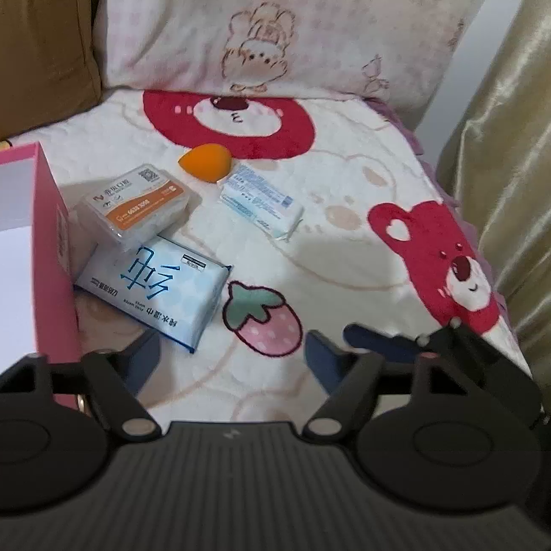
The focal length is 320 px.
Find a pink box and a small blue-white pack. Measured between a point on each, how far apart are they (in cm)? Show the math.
Pink box: at (53, 263), depth ≈ 19.2 cm
Small blue-white pack: at (260, 203), depth ≈ 31.3 cm
Gap in the image plane ≈ 16.3 cm
Depth gap = 31.3 − 19.2 = 12.1 cm
Distance = √(gap in the image plane² + depth gap²) = √(16.3² + 12.1²) = 20.3 cm
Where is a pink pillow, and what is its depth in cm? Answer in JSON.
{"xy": [268, 43], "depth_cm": 33.4}
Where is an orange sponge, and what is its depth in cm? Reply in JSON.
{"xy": [205, 161], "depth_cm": 30.5}
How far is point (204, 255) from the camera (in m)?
0.301
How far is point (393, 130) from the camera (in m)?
0.436
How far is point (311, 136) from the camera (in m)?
0.394
